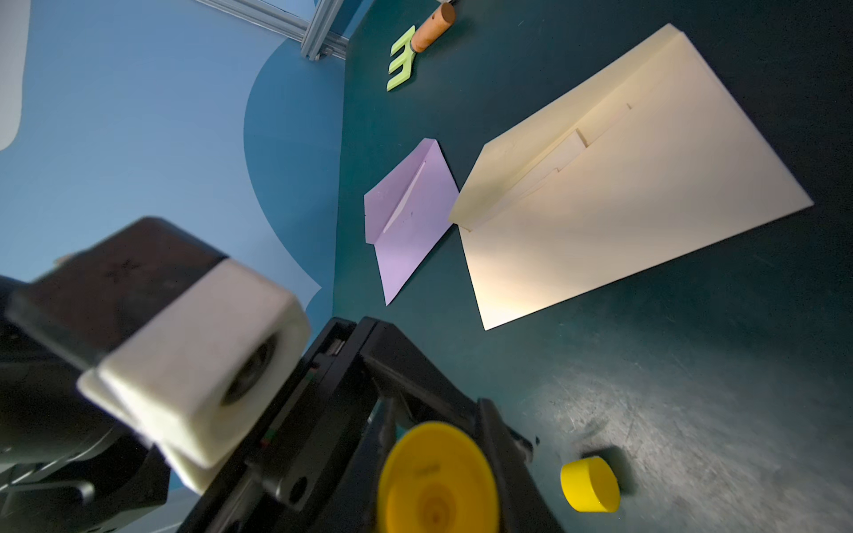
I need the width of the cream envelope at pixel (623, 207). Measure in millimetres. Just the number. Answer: 125
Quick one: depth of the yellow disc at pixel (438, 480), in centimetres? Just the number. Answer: 7.3
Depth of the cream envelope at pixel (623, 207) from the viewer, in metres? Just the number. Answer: 0.198
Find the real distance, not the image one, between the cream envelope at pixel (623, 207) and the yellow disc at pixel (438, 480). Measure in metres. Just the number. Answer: 0.195
